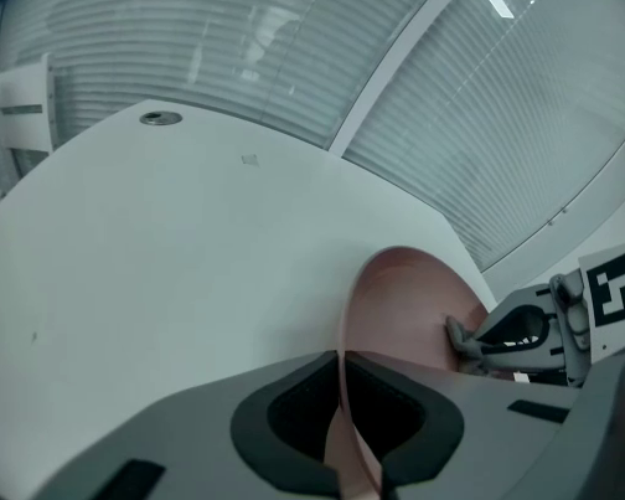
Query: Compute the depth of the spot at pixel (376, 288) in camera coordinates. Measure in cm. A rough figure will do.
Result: 16 centimetres
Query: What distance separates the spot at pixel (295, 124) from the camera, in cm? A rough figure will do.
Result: 35 centimetres
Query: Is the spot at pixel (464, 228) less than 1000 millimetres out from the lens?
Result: yep
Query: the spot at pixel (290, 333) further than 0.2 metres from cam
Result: nope
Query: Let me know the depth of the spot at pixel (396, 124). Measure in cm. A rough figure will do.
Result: 34 centimetres
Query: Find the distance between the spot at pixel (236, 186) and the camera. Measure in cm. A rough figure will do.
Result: 19 centimetres
